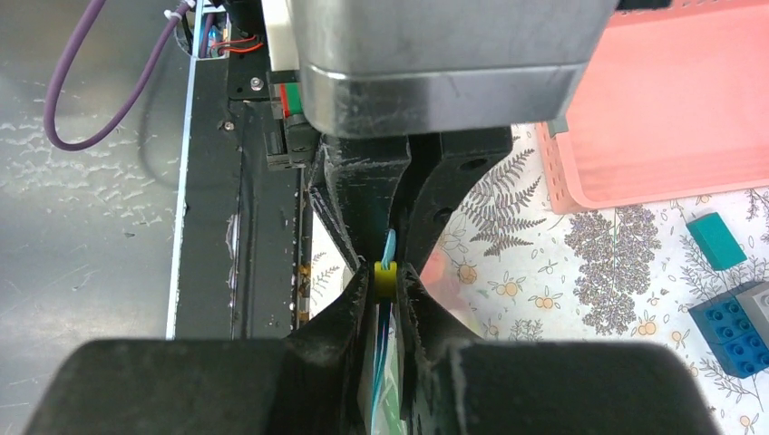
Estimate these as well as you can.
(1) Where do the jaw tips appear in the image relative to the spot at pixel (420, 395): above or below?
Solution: In the image, the jaw tips are above the spot at pixel (420, 395).
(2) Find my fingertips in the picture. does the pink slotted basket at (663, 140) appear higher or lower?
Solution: In the picture, the pink slotted basket at (663, 140) appears higher than the fingertips.
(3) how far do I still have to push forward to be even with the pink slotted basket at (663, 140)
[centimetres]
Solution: Around 23.2 cm to go.
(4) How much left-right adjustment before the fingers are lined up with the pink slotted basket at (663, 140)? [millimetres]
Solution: Probably 278 mm to the right.
